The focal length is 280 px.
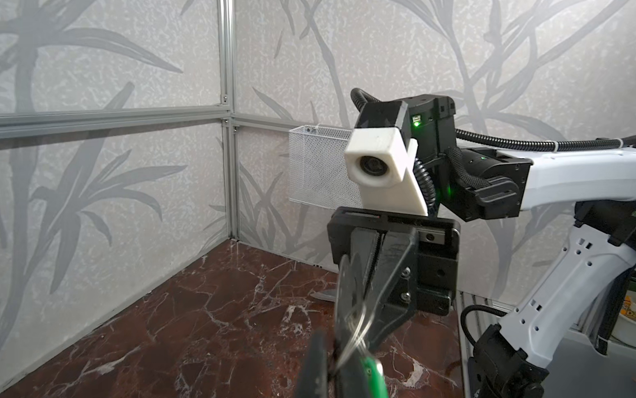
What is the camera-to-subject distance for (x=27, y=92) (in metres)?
0.465

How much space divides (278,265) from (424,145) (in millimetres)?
649

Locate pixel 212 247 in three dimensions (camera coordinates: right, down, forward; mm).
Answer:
(-326, 141, 894)

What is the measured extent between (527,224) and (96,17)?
0.996 m

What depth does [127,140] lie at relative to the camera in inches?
24.51

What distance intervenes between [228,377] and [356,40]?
732 mm

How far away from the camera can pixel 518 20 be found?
0.538 m

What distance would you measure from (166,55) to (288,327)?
2.130 ft

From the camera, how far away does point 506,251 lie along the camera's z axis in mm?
676

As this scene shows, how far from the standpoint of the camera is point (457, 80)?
24.09 inches

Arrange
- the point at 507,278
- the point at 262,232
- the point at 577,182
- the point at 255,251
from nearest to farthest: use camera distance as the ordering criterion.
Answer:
the point at 577,182 → the point at 507,278 → the point at 255,251 → the point at 262,232

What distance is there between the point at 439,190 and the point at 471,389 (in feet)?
1.405

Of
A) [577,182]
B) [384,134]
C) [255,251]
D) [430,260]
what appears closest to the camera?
[384,134]

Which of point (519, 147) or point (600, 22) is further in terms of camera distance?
point (600, 22)

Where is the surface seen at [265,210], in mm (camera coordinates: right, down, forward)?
(-170, 35, 932)

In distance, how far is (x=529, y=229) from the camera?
2.110 feet

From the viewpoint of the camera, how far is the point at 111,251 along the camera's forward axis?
64.0 cm

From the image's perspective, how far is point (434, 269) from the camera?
20.8cm

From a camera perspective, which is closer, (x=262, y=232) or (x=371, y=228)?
(x=371, y=228)

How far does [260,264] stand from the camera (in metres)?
0.814

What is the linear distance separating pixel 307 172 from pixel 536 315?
56.2 cm

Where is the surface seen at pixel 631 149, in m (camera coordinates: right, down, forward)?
(0.376, -0.055, 0.307)

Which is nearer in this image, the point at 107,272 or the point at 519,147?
the point at 519,147
